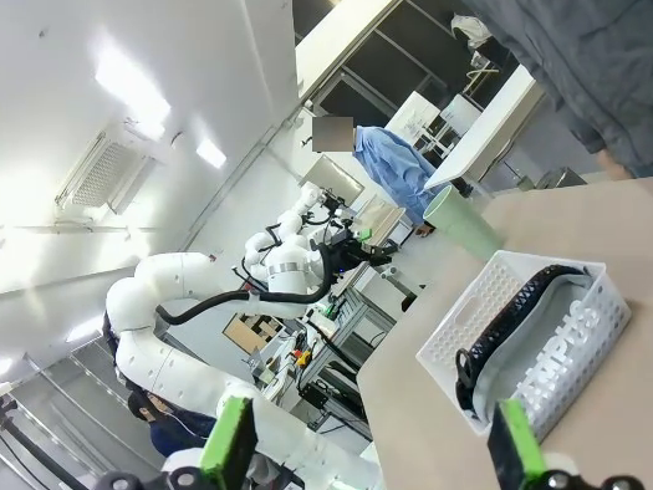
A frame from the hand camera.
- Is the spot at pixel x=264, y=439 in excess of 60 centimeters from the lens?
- Yep
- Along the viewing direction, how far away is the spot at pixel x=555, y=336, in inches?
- 15.6 inches
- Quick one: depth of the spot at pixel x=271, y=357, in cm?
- 288.0 centimeters
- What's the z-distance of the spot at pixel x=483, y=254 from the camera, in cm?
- 87.7 centimeters
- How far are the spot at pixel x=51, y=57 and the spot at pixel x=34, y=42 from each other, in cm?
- 16.5 centimeters
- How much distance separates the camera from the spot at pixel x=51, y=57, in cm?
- 165.6 centimeters
